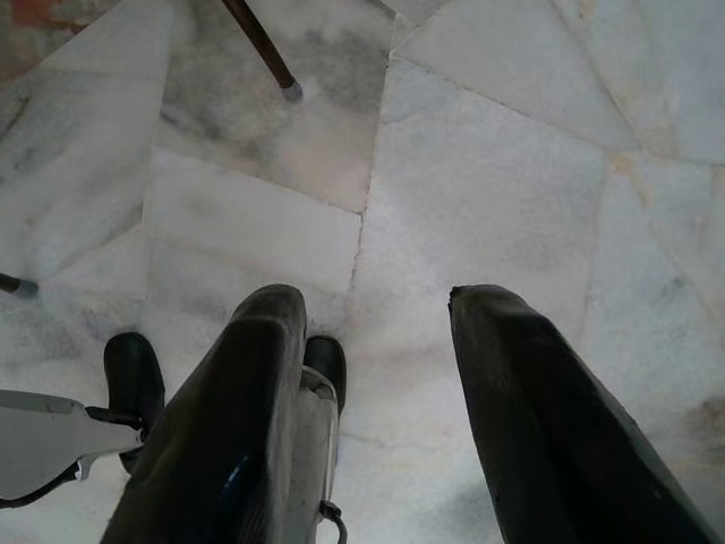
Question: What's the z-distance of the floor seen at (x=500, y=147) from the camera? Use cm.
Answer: 63.7

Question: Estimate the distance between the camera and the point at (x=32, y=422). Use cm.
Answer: 37.9

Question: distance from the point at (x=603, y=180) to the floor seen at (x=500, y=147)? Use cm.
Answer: 15.2

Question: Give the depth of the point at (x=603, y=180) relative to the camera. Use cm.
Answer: 63.5

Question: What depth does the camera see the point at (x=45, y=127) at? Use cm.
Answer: 65.4

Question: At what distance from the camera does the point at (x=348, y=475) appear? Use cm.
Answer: 63.1

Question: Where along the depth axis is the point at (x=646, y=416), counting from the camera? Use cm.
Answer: 62.9

